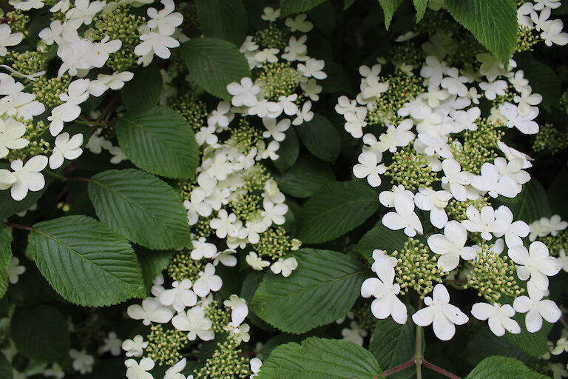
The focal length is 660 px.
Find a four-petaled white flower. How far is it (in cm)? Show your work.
Position in the image: (440, 314)
Opposite edges: (428, 296), (452, 336)
Apparent size = √((452 - 428)² + (336 - 296)²) = 47 px
Real size ≈ 2.7 cm
Distance from the camera = focal length · real size / apparent size = 660 · 2.7 / 47 = 37.9 cm
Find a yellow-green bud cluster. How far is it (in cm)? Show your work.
Position in the image: (122, 32)
Opposite edges: (115, 9), (125, 69)
Apparent size = √((125 - 115)² + (69 - 9)²) = 61 px
Real size ≈ 4.2 cm
Distance from the camera = focal length · real size / apparent size = 660 · 4.2 / 61 = 45.4 cm
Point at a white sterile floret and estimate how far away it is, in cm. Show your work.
Position in the image: (384, 295)
Opposite edges: (377, 267), (401, 324)
Apparent size = √((401 - 377)² + (324 - 267)²) = 62 px
Real size ≈ 3.6 cm
Distance from the camera = focal length · real size / apparent size = 660 · 3.6 / 62 = 38.3 cm
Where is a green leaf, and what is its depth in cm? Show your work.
Position in the image: (86, 261)
Opposite edges: (31, 232), (145, 294)
Apparent size = √((145 - 31)² + (294 - 232)²) = 130 px
Real size ≈ 8.2 cm
Distance from the camera = focal length · real size / apparent size = 660 · 8.2 / 130 = 41.6 cm
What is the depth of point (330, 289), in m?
0.443
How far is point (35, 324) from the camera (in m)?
0.578
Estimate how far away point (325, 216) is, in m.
0.480
